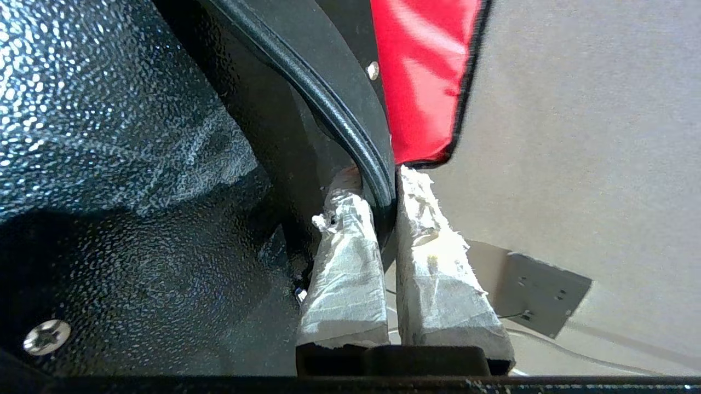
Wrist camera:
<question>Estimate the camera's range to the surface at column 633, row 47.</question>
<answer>21.6 cm</answer>
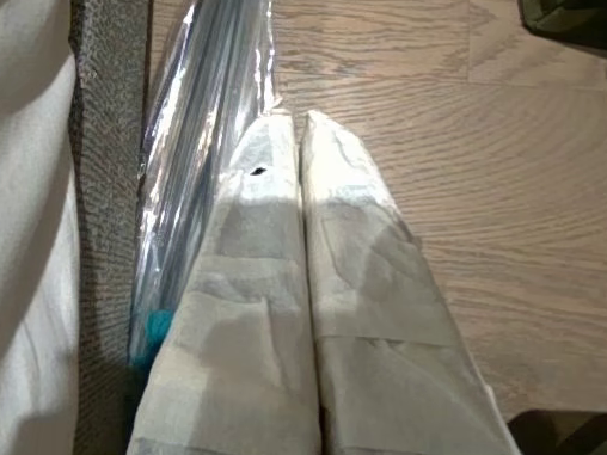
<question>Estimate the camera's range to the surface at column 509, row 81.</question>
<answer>65.7 cm</answer>
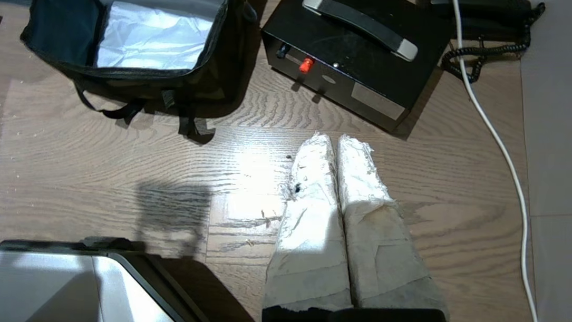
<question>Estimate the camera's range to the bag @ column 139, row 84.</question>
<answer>56.5 cm</answer>
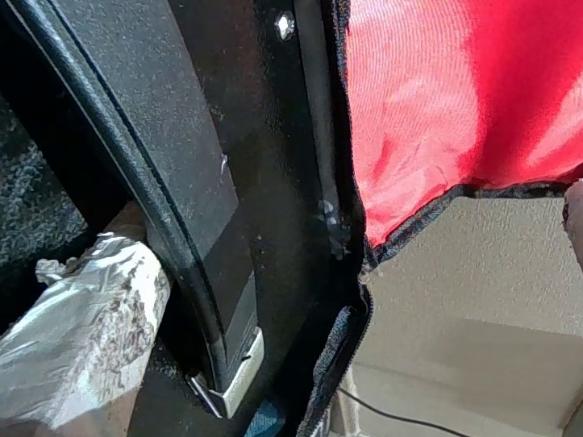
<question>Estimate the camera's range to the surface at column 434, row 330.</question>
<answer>55.0 cm</answer>
